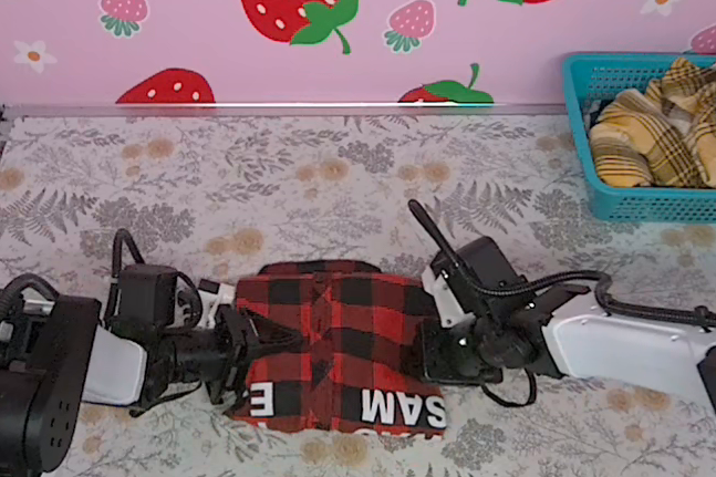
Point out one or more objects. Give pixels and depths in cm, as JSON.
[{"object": "yellow plaid shirt", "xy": [674, 133], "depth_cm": 105.9}, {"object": "teal plastic basket", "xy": [664, 140], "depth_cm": 105.8}]
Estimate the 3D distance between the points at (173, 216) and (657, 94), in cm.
70.5
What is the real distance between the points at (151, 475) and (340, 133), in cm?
55.7
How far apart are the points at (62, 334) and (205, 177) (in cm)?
60.0
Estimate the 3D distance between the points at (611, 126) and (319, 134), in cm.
41.3
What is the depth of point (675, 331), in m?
0.574
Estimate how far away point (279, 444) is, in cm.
90.6
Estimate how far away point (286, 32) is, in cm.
117.3
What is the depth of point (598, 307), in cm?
67.4
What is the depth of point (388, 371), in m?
0.927
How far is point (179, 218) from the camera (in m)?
1.110
